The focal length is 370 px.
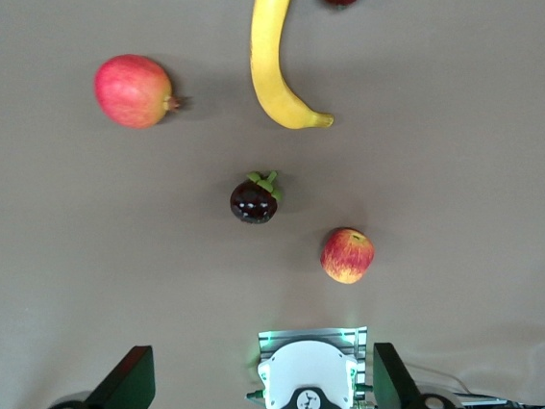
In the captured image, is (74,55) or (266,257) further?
(266,257)

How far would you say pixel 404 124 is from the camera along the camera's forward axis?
462mm

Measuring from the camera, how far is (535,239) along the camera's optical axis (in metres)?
0.541

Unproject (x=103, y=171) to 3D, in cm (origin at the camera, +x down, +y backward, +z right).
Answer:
(-4.4, -50.9, -22.7)

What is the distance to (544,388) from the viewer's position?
0.721 m

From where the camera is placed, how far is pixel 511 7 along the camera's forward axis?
15.50 inches

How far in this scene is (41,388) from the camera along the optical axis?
76.0 cm

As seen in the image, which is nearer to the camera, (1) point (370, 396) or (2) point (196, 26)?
(2) point (196, 26)

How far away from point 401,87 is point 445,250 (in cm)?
26.6

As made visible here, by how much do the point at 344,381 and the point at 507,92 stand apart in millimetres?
521

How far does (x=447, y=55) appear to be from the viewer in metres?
0.420

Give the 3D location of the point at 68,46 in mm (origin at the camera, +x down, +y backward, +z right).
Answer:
(-178, -432, -230)

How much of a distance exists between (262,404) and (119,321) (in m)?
0.347

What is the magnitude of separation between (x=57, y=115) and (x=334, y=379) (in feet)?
1.900

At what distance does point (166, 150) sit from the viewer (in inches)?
19.33

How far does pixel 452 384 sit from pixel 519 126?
53.5cm

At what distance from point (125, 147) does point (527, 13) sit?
1.631 ft

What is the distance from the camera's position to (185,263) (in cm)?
58.4

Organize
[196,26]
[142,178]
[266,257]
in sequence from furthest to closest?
[266,257], [142,178], [196,26]

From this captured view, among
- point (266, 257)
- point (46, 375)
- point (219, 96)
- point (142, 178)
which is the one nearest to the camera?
point (219, 96)

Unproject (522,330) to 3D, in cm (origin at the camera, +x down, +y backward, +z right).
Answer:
(22.6, -63.9, 44.9)

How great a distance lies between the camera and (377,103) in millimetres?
451
